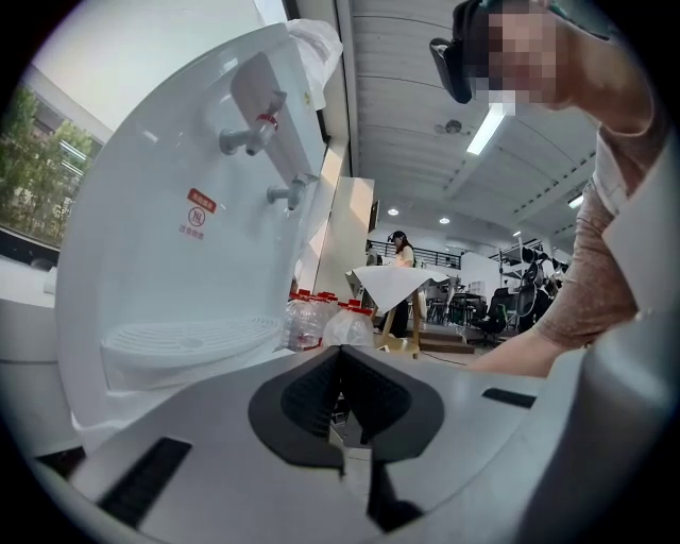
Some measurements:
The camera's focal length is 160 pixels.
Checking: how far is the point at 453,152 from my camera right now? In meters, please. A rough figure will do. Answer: About 1.86 m.
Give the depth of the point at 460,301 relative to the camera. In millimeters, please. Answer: About 3210 mm.
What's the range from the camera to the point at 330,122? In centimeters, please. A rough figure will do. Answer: About 163 cm.
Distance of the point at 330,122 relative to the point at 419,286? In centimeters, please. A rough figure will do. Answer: About 225 cm.
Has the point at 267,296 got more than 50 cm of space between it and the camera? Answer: No.
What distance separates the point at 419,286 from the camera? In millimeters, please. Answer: About 675 mm.
